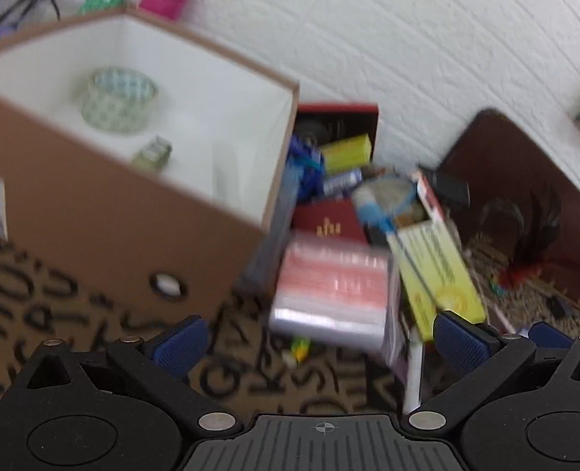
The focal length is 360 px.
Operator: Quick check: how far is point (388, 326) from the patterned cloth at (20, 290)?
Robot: ~11.3 inches
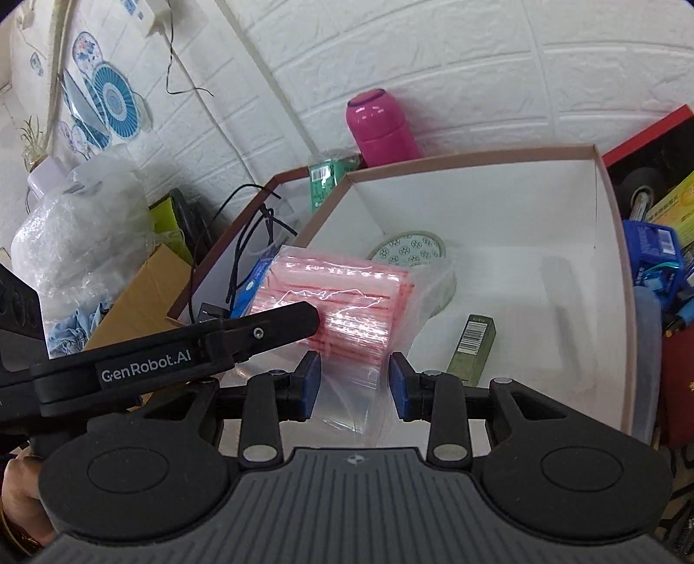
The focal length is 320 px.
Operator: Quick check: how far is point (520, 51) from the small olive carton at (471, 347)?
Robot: ~11.5 inches
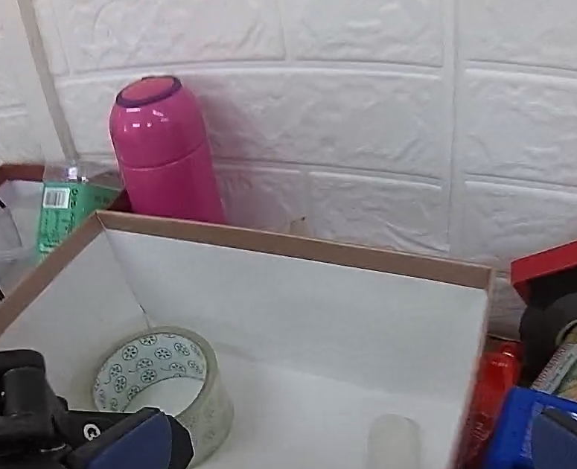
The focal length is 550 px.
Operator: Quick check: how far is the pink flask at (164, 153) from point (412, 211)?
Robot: ~6.7 inches
